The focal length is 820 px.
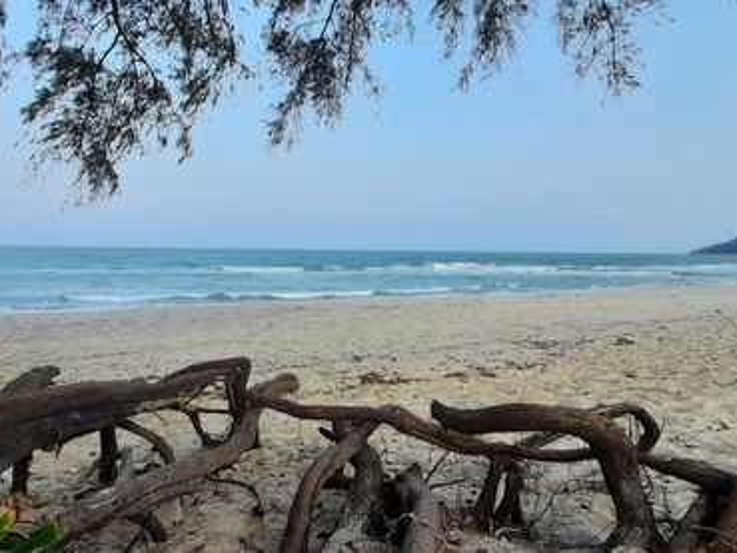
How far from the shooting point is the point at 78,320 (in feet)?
51.5

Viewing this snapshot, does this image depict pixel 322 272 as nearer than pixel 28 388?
No

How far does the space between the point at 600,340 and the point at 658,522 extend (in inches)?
334

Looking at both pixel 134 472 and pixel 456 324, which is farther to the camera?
pixel 456 324

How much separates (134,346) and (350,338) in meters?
3.19

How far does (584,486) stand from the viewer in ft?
12.0

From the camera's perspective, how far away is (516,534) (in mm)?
3032

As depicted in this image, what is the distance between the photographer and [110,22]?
159 inches

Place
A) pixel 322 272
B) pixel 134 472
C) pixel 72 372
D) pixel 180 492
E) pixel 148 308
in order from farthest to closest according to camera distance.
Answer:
pixel 322 272 > pixel 148 308 > pixel 72 372 > pixel 134 472 > pixel 180 492

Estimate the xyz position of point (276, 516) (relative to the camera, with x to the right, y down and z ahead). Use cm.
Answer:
(-36, 93, 318)

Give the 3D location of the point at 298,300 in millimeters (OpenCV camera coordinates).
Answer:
(-1992, 681, 23243)

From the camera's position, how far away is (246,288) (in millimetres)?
30202

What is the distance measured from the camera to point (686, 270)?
53.5 metres

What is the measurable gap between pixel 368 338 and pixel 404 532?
9.68 meters

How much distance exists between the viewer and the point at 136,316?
16.6 m

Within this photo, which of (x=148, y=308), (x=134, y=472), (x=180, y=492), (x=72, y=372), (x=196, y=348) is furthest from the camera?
(x=148, y=308)

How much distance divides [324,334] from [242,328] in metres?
1.89

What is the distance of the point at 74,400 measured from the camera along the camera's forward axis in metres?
2.85

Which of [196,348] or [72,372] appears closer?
[72,372]

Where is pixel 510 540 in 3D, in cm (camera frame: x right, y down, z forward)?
(50, 93, 297)

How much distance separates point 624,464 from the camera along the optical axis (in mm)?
2744

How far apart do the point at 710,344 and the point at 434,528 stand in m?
8.97

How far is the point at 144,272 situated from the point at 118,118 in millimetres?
36799
